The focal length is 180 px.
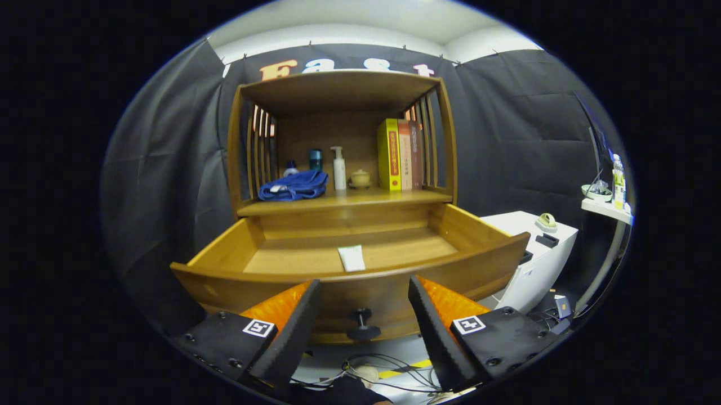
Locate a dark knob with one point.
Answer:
(362, 323)

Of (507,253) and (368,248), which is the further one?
(368,248)

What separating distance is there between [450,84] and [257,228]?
1.689 metres

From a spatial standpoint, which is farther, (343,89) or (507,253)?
(343,89)

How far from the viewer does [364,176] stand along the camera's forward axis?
2.279ft

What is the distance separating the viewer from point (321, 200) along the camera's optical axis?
49.0 cm

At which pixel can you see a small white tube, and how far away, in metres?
(352, 257), 0.401 metres

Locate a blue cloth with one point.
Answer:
(294, 185)

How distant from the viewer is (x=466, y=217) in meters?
0.362

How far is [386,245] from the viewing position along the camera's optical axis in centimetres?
45.7

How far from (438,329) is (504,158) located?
4.950 ft

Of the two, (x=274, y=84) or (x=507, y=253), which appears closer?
(x=507, y=253)

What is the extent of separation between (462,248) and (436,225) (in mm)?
136

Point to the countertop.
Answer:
[349,199]

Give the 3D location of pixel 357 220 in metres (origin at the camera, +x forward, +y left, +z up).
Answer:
(0.521, 0.021, -0.033)

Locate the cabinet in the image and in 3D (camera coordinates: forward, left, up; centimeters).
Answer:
(338, 140), at (73.3, 11.7, 33.9)

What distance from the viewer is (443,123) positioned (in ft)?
1.377

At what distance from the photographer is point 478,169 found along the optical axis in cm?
115.9

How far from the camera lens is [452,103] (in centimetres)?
106.6

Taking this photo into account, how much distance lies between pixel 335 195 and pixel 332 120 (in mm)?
426

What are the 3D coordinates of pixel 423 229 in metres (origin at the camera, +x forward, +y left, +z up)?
(0.539, -0.176, -0.067)

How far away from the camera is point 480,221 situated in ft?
1.038
